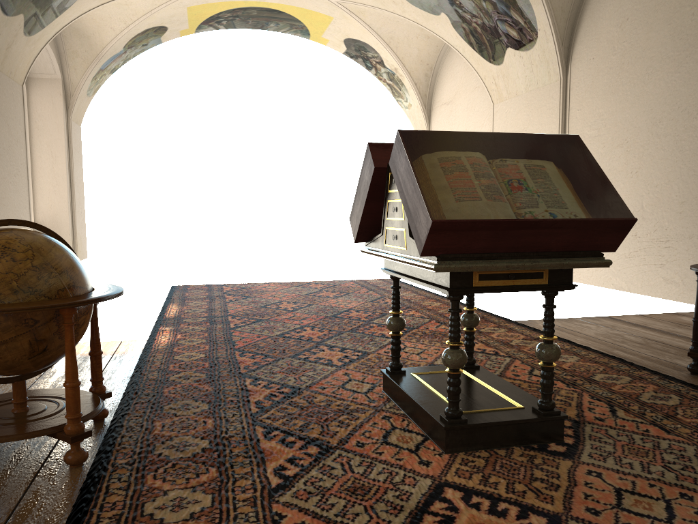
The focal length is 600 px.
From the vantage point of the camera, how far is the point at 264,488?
3186mm

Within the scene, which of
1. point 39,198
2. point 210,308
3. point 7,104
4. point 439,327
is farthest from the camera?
point 39,198

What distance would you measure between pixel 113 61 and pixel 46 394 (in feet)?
54.4

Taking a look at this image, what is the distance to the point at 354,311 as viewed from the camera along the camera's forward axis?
28.9 ft

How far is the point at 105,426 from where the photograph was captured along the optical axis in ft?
13.8

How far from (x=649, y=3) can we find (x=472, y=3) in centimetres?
440

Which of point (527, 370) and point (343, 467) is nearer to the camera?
point (343, 467)

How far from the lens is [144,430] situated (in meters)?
4.04

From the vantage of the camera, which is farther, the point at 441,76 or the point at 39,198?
the point at 441,76

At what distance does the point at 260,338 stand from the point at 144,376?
1807mm

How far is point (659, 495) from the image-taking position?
3.10 m

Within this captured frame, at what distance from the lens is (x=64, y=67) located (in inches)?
673

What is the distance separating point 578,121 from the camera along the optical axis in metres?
12.2

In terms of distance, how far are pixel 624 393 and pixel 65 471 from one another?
4.06 meters

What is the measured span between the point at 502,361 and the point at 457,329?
244cm

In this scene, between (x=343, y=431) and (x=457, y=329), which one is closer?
(x=457, y=329)

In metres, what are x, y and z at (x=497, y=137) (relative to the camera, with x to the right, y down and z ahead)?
(0.93, -0.86, 3.79)

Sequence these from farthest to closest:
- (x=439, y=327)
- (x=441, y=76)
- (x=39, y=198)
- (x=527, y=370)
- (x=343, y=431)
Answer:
(x=441, y=76) > (x=39, y=198) > (x=439, y=327) > (x=527, y=370) > (x=343, y=431)

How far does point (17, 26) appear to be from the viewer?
11545mm

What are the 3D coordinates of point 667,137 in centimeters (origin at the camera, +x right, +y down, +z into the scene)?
(521, -223, 987)

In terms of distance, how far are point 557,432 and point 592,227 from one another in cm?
131

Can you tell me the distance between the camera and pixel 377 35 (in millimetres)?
18082

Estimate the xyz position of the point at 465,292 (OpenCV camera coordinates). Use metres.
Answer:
(0.68, 0.11, 3.54)
